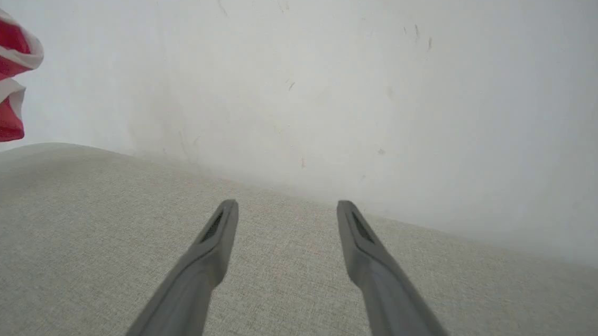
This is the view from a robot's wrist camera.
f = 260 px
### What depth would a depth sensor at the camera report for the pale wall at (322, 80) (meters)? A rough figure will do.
~0.39 m

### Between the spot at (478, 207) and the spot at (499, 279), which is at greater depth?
the spot at (478, 207)

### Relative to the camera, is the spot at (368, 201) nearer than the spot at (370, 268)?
no

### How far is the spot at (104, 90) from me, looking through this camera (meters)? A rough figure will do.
~0.55 m

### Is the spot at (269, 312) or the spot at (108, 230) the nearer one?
the spot at (269, 312)

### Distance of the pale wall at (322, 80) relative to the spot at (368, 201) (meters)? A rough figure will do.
~0.21 m

